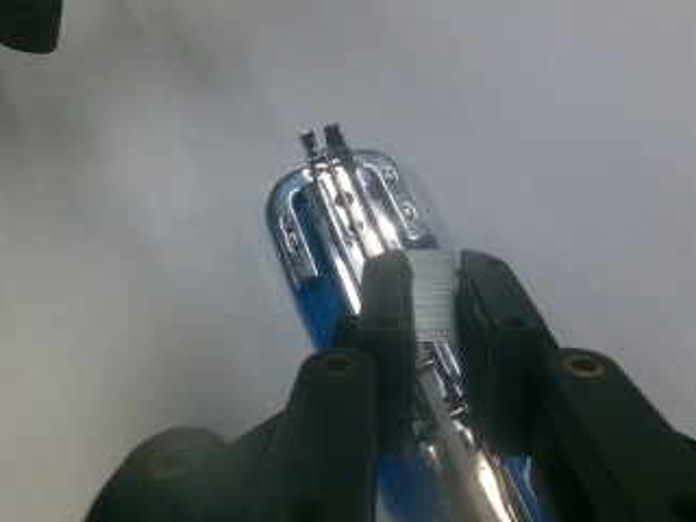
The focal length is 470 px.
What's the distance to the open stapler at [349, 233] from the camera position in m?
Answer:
0.168 metres
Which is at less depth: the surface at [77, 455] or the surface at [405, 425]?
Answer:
the surface at [405, 425]
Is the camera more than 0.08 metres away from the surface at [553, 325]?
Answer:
yes
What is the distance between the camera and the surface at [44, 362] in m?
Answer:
0.182 metres
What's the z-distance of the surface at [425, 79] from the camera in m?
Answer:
0.224 metres
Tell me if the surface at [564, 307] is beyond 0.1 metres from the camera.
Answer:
yes
